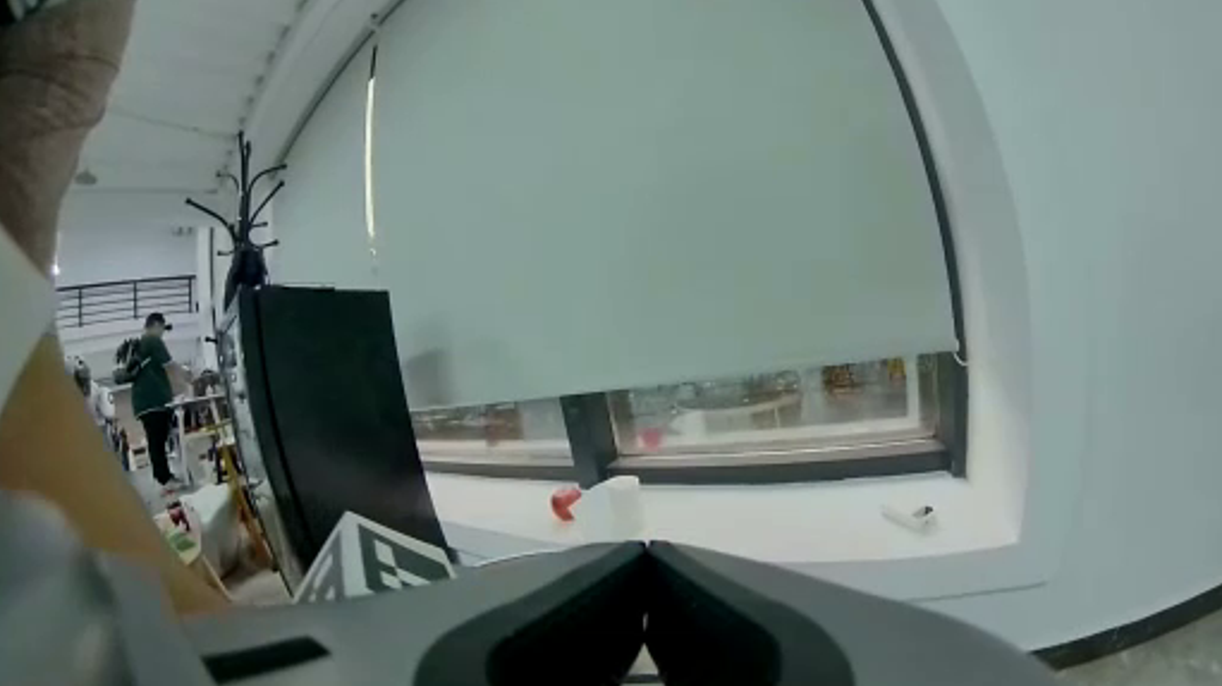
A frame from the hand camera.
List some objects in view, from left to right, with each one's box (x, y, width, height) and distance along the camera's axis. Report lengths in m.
1. small white object: [574, 476, 72, 67]; 0.737 m
2. small white object: [882, 504, 55, 29]; 0.519 m

